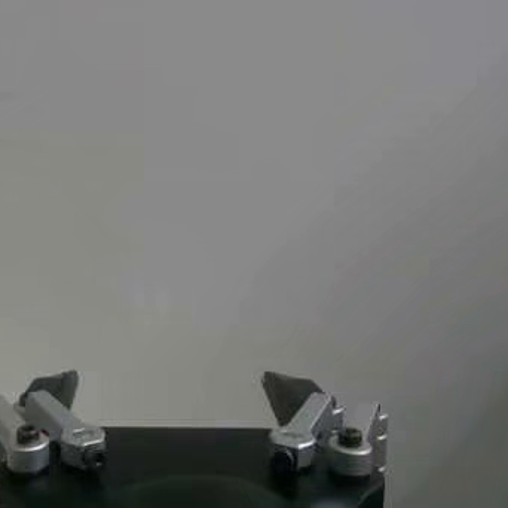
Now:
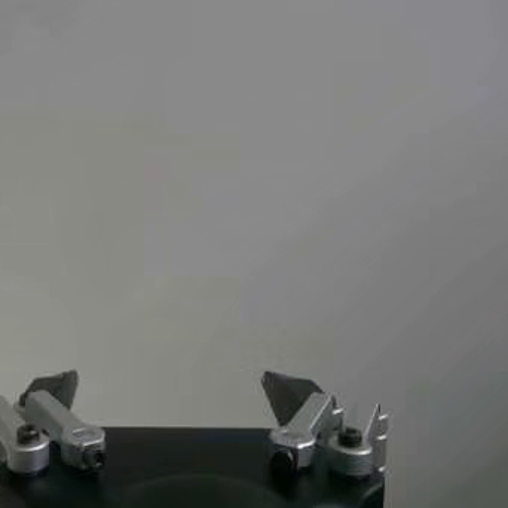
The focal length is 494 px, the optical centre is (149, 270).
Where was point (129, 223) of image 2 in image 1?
[121, 274]
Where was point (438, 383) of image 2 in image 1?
[415, 377]
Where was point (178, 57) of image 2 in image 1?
[143, 124]
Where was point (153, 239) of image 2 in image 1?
[145, 286]
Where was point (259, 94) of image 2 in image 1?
[218, 147]
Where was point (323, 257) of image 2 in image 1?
[296, 281]
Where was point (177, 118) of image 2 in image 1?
[149, 177]
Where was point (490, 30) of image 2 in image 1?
[409, 65]
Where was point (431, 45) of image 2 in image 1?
[360, 84]
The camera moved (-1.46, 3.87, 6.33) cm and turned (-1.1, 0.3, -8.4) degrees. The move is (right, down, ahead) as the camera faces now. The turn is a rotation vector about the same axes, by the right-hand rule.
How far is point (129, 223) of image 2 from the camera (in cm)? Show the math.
Same point in image 1: (121, 274)
Lens distortion: small
Without the rotation = (121, 274) rotated by (1.1, -0.3, 8.4) degrees = (119, 260)
Shift in y = 260 − 223 = 37 px
Pixels from centre = 260 − 270 = -10 px
Depth = (focal length × move down − pixels from centre × move ahead) ÷ shift = (494 × 3.87 − (-10) × 6.33) ÷ 37 = (1911.78 − (-63.3)) ÷ 37 = 1975.08 ÷ 37 = 53.4 cm
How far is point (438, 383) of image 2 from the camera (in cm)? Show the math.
Same point in image 1: (415, 377)
Lens distortion: small
Without the rotation = (415, 377) rotated by (1.1, -0.3, 8.4) degrees = (393, 404)
Shift in x = 393 − 438 = -45 px
Pixels from centre = 393 − 149 = 244 px
Depth = (focal length × move right − pixels from centre × move ahead) ÷ shift = (494 × (-1.46) − 244 × 6.33) ÷ (-45) = (-721.24 − 1544.52) ÷ (-45) = -2265.76 ÷ (-45) = 50.4 cm
